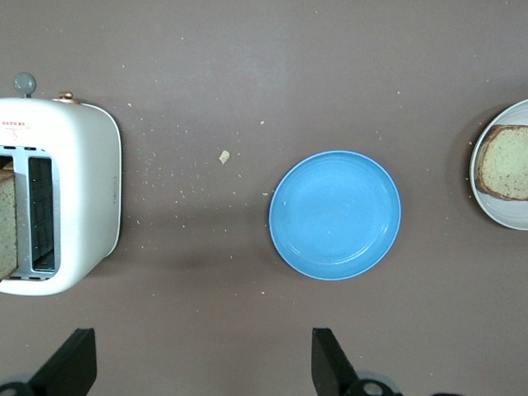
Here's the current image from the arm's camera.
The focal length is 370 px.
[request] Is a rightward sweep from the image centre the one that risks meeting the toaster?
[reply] no
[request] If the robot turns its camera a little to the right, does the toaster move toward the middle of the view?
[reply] no
